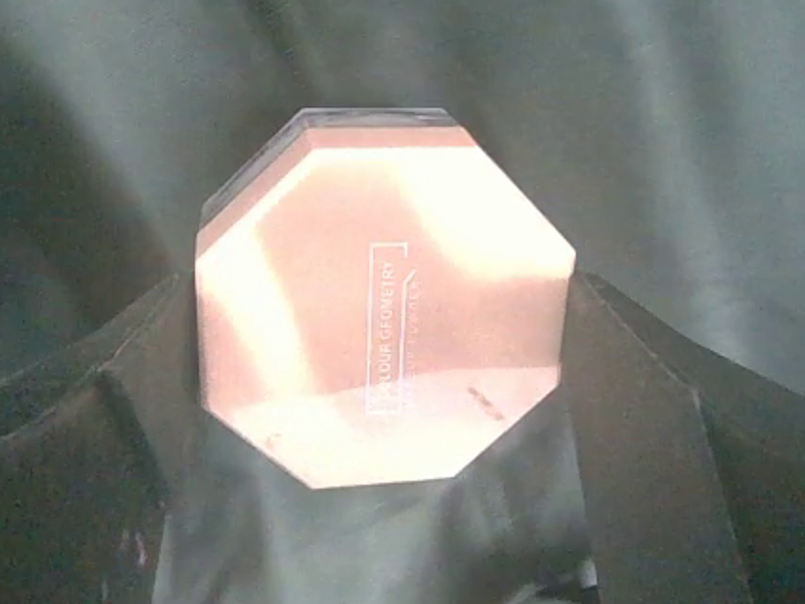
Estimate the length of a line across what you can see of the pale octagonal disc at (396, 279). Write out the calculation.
Real size ≈ 5.9 cm
Edge pixels: (242, 434), (503, 173)
Apparent size = √((503 - 242)² + (434 - 173)²) = 369 px
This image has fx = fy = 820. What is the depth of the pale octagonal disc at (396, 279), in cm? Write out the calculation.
Depth = focal length · real size / apparent size = 820 · 5.9 / 369 = 13.1 cm
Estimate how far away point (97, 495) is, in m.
0.087
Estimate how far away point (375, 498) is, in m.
0.188
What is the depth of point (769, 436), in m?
0.072
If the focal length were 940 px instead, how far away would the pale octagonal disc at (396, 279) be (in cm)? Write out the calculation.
Depth = focal length · real size / apparent size = 940 · 5.9 / 369 = 15.0 cm
